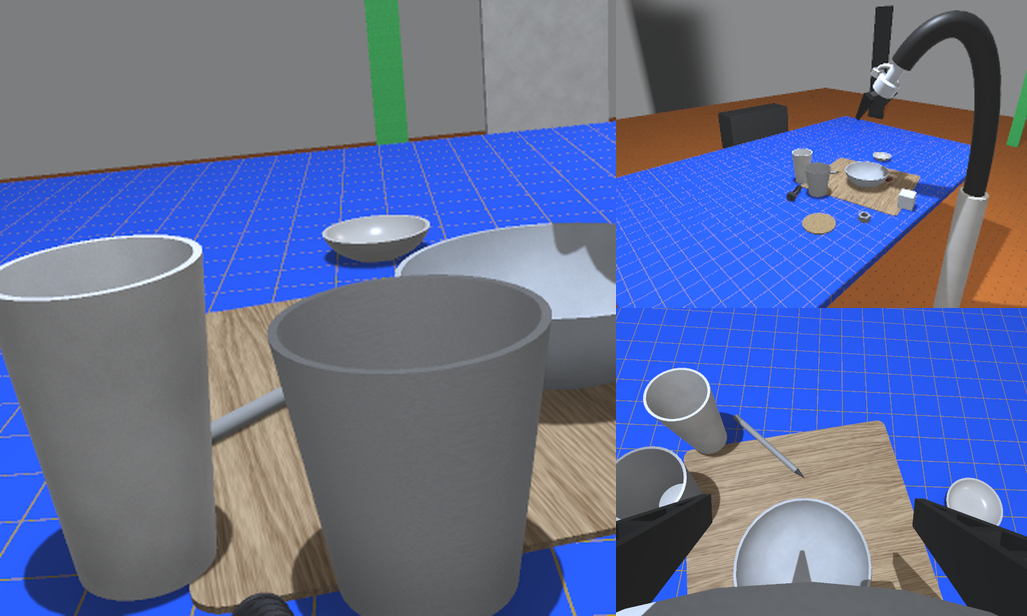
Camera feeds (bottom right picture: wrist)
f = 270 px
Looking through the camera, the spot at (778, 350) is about 487 mm away.
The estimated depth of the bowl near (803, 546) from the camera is 356 mm.
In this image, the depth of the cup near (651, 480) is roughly 344 mm.
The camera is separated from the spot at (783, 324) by 511 mm.
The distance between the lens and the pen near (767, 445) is 403 mm.
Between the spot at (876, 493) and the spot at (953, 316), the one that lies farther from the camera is the spot at (953, 316).
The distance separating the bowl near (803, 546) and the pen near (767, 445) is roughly 156 mm.
